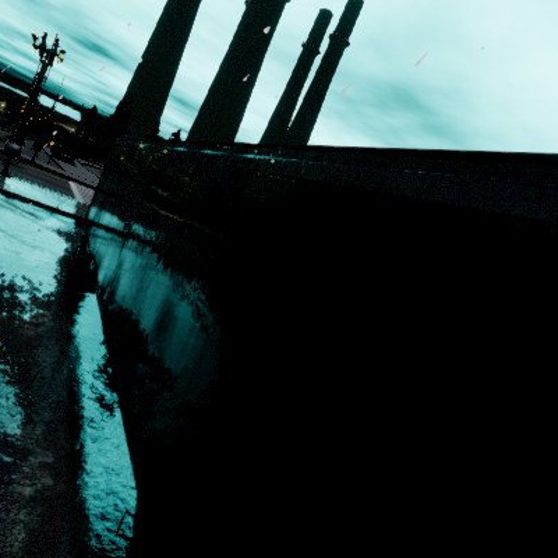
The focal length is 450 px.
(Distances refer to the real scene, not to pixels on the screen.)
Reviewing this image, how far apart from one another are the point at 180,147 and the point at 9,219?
11.8m

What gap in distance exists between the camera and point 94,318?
9966 millimetres

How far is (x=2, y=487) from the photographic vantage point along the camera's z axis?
449 cm

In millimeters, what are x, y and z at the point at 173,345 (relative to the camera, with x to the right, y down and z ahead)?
(-925, 563, 3832)

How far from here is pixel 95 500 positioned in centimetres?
487

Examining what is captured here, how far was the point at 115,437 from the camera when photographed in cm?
610

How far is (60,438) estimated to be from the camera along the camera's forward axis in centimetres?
559

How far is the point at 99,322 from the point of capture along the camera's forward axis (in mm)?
9869

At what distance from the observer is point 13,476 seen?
15.4ft

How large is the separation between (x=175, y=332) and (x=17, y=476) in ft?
8.46

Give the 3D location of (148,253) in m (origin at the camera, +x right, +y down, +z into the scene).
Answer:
(-1.67, -0.33, 5.58)

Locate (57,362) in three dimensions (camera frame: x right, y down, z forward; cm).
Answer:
(-371, 137, 740)

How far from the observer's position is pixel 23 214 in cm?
1646

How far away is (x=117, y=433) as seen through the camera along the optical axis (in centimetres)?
622
